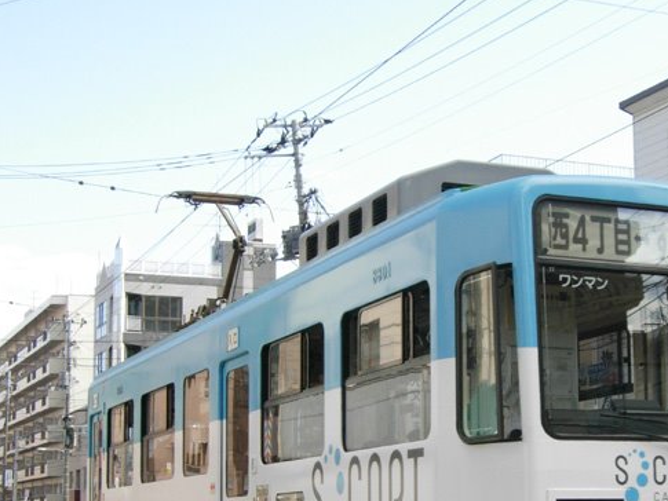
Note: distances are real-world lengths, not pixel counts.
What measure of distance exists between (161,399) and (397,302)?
21.5 feet

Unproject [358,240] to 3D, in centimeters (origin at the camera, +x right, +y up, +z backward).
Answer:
(20, 8, -965)

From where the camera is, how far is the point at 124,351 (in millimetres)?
73646

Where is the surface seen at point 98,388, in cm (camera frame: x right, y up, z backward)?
(-337, -201, -1809)

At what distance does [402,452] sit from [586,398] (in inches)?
61.1

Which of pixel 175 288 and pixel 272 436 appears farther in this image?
pixel 175 288

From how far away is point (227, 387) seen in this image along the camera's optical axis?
39.8 feet

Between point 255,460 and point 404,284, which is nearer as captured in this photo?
point 404,284

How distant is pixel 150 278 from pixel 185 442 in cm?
6512

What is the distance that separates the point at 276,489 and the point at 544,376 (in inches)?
154

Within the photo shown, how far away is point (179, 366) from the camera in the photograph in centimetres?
1393

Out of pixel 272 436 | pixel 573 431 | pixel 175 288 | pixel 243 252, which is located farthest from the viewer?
pixel 175 288

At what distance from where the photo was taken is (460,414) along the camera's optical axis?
25.4 ft

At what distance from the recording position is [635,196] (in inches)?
311

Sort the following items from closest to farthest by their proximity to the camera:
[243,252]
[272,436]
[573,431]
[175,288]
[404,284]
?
[573,431] < [404,284] < [272,436] < [243,252] < [175,288]

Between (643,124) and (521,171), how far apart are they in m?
17.9

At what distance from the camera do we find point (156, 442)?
48.6 ft

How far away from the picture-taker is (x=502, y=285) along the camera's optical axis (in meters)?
7.56

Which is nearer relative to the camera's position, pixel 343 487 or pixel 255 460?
pixel 343 487

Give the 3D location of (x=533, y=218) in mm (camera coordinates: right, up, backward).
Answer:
(1239, 205, -7579)

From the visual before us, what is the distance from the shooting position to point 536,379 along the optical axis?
7310mm

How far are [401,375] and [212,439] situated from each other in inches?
170

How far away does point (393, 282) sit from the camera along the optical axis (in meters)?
8.83
